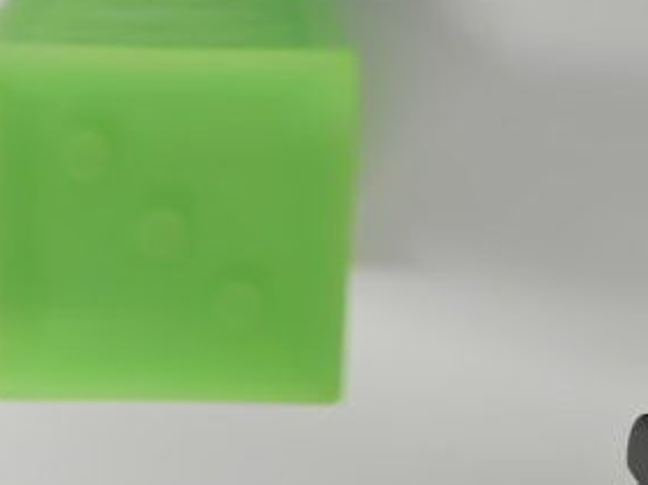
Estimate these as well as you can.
How far away from the viewer does point (179, 358) sit?
A: 16.8 cm
B: 33.5 cm
C: 66.7 cm
A
Say which is more distant from the camera: point (324, 108) or point (399, 117).
A: point (324, 108)
B: point (399, 117)
B
Point (1, 78) or point (507, 458), farther from camera?
A: point (507, 458)
B: point (1, 78)
A
How much distance separates the camera from point (101, 51)?
A: 2.5 cm
B: 15.2 cm
C: 4.6 cm
D: 8.4 cm
B
How far is point (324, 108) away from point (179, 358)?
A: 4.2 cm
B: 16.6 cm
C: 33.0 cm
D: 8.3 cm
A
Looking at this photo, what's the depth of point (399, 458)?
A: 23.8 cm
B: 37.5 cm
A
